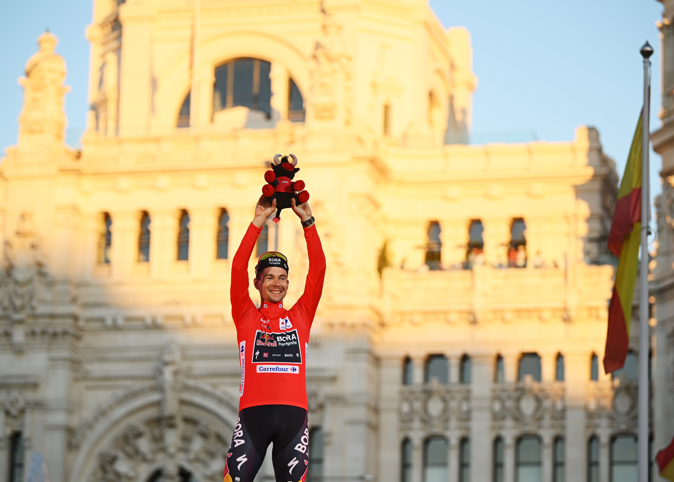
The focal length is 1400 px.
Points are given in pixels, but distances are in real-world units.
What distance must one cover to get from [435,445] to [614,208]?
38.7 ft

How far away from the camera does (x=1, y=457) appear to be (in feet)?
174

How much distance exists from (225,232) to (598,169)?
49.5ft

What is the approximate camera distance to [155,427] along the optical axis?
5284 cm

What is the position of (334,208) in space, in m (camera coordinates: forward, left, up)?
(52.69, 0.10, 1.24)

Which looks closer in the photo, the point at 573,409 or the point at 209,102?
the point at 573,409

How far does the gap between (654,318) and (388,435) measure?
10.7 m

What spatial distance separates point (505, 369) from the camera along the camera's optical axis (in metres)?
51.8

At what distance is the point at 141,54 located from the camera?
64500 mm

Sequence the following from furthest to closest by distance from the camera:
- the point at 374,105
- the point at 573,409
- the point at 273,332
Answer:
the point at 374,105 → the point at 573,409 → the point at 273,332

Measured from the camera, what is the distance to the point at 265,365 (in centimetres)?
1323

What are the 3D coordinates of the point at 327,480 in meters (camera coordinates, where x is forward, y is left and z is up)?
(50.22, 0.33, -8.61)

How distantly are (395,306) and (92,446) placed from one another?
1259 centimetres

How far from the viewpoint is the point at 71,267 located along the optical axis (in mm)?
54656

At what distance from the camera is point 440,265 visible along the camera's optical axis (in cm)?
5403

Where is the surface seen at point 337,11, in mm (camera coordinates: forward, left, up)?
(62250, -39, 10210)

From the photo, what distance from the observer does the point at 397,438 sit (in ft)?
171

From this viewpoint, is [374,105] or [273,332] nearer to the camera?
[273,332]

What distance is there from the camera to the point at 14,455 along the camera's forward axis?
53375 millimetres

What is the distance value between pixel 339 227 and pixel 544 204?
9.21 metres

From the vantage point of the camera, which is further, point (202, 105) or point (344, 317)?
point (202, 105)

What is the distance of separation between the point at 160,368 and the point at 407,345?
9.31 m

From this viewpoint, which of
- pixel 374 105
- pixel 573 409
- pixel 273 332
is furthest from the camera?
pixel 374 105
